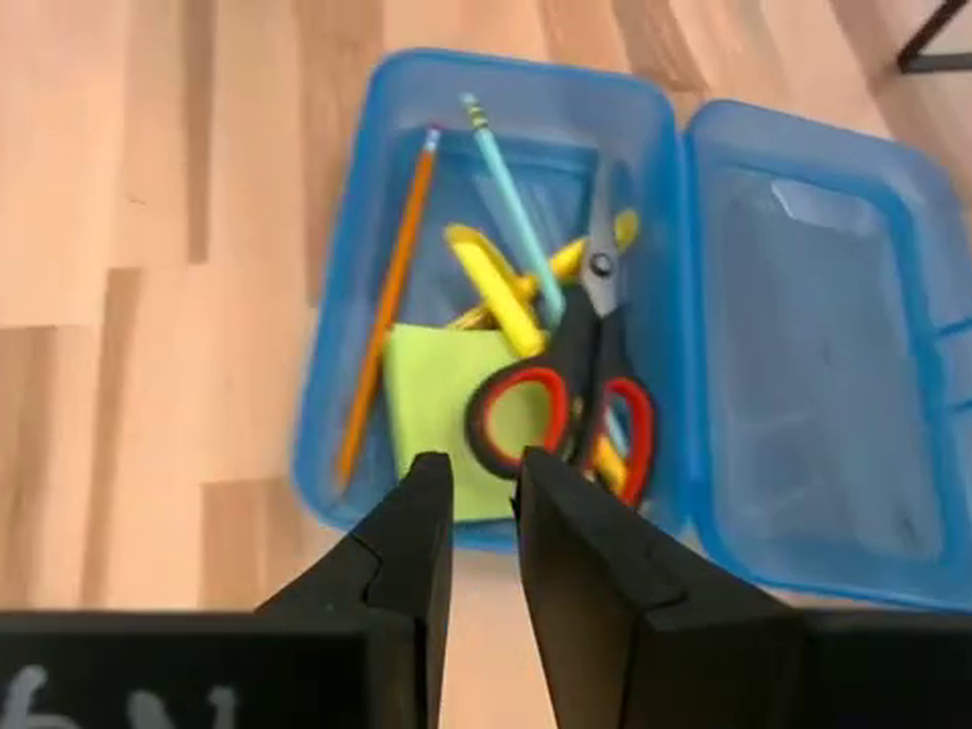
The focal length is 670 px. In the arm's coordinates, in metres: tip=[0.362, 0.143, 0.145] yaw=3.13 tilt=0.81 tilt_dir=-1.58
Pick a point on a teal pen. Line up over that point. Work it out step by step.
Teal pen: pixel (551, 296)
Going straight down, the gripper lands at: (449, 596)
Gap right in the image ≈ 0.043 m
Gap up in the image ≈ 0.118 m
Image right, in the arm's axes = (cos(yaw), sin(yaw)) = (cos(3.13), sin(3.13)) = (-1.000, 0.012)
Image up, in the arm's axes = (-sin(yaw), cos(yaw)) = (-0.012, -1.000)
Move = gap right × image right + gap up × image up = 0.043 × (-1.000, 0.012) + 0.118 × (-0.012, -1.000) = (-0.044, -0.117) m
Goal = tip + move = (0.362, 0.143) + (-0.044, -0.117) = (0.318, 0.026) m
Distance to move = √((-0.044)² + (-0.117)²) = 0.125 m
Already lined up (within 0.02 m)? 0.125 ≥ 0.02, so no
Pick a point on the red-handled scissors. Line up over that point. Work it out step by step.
Red-handled scissors: pixel (584, 375)
Going straight down, the gripper lands at: (449, 596)
Gap right in the image ≈ 0.052 m
Gap up in the image ≈ 0.081 m
Image right, in the arm's axes = (cos(yaw), sin(yaw)) = (cos(3.13), sin(3.13)) = (-1.000, 0.012)
Image up, in the arm's axes = (-sin(yaw), cos(yaw)) = (-0.012, -1.000)
Move = gap right × image right + gap up × image up = 0.052 × (-1.000, 0.012) + 0.081 × (-0.012, -1.000) = (-0.053, -0.080) m
Goal = tip + move = (0.362, 0.143) + (-0.053, -0.080) = (0.309, 0.063) m
Distance to move = √((-0.053)² + (-0.080)²) = 0.096 m
Already lined up (within 0.02 m)? 0.096 ≥ 0.02, so no
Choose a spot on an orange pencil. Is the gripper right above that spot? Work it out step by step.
Orange pencil: pixel (408, 233)
Going straight down, the gripper lands at: (449, 596)
Gap right in the image ≈ -0.018 m
Gap up in the image ≈ 0.155 m
Image right, in the arm's axes = (cos(yaw), sin(yaw)) = (cos(3.13), sin(3.13)) = (-1.000, 0.012)
Image up, in the arm's axes = (-sin(yaw), cos(yaw)) = (-0.012, -1.000)
Move = gap right × image right + gap up × image up = -0.018 × (-1.000, 0.012) + 0.155 × (-0.012, -1.000) = (0.016, -0.155) m
Goal = tip + move = (0.362, 0.143) + (0.016, -0.155) = (0.378, -0.012) m
Distance to move = √(0.016² + (-0.155)²) = 0.156 m
Lined up (within 0.02 m)? 0.156 ≥ 0.02, so no
